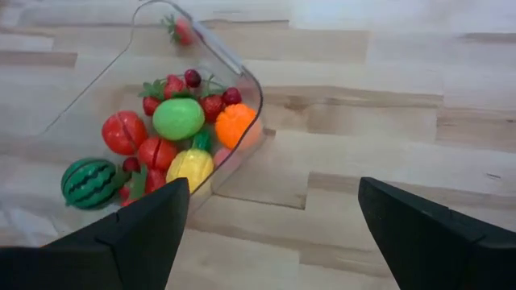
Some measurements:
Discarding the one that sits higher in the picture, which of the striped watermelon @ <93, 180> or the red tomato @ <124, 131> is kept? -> the striped watermelon
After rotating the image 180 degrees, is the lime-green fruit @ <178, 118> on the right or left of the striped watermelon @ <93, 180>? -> left
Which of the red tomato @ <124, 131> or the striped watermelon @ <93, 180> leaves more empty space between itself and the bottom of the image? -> the red tomato
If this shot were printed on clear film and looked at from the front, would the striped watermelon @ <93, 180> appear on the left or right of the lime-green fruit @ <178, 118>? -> left
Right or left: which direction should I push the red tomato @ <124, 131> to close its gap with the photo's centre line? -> right
